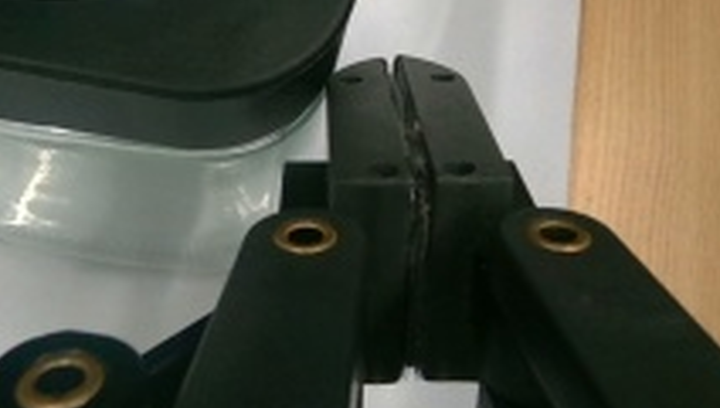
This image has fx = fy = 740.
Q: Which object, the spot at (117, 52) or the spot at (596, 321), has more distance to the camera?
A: The spot at (117, 52).
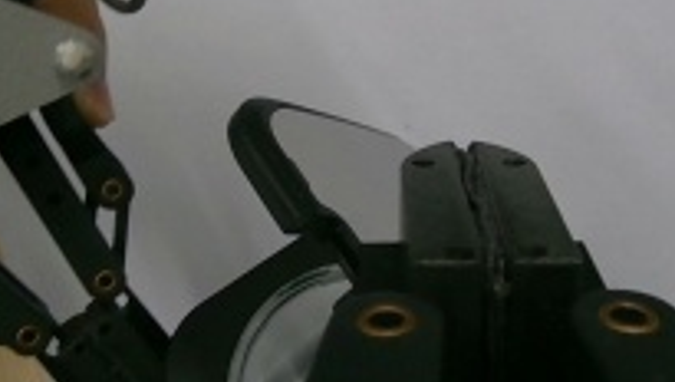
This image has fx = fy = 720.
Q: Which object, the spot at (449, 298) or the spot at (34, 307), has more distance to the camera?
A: The spot at (34, 307).
